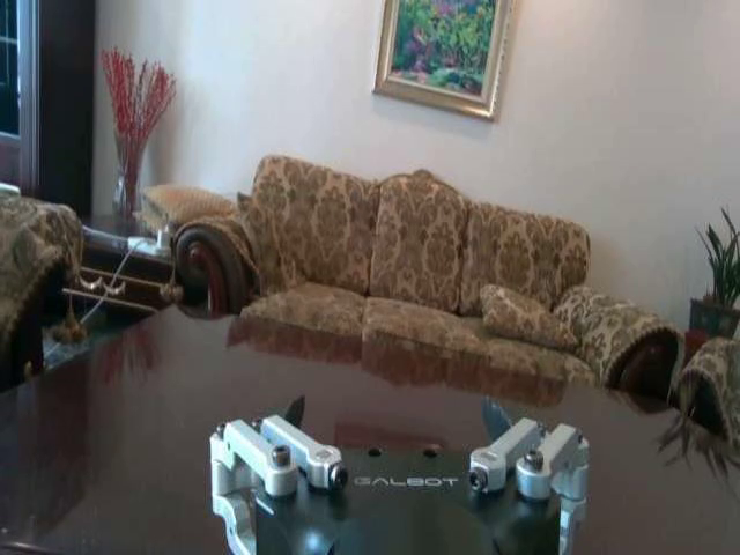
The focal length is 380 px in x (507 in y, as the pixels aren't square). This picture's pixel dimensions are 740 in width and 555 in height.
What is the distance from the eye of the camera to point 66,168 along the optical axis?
7.541ft

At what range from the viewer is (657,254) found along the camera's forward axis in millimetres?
2553

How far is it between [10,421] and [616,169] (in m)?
3.006

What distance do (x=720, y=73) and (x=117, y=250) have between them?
365.7cm

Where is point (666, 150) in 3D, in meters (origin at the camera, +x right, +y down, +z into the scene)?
(1.955, -0.645, 2.490)

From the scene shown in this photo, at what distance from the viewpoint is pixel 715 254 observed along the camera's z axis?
7.921 ft

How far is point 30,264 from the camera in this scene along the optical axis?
111.3 centimetres

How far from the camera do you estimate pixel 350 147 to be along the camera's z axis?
250.0 cm

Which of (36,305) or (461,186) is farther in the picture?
(461,186)

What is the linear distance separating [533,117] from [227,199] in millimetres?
2009

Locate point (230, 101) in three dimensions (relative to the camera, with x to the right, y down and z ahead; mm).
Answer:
(-944, -883, 2471)

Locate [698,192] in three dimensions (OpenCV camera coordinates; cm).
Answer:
(219.1, -44.0, 251.2)

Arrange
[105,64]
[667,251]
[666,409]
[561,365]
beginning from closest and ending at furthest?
[666,409] → [561,365] → [105,64] → [667,251]

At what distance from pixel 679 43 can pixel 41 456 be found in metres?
3.376

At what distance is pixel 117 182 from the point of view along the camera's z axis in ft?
7.599

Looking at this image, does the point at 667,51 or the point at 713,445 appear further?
the point at 667,51

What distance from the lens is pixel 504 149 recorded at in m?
2.500

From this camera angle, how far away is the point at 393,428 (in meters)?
0.800

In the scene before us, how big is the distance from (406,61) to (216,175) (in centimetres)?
137.5

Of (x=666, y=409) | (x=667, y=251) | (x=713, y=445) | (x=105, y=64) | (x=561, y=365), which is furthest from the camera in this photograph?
(x=667, y=251)

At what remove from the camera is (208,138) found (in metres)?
2.495

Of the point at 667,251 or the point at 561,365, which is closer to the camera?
the point at 561,365

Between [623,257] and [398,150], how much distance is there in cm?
163.8
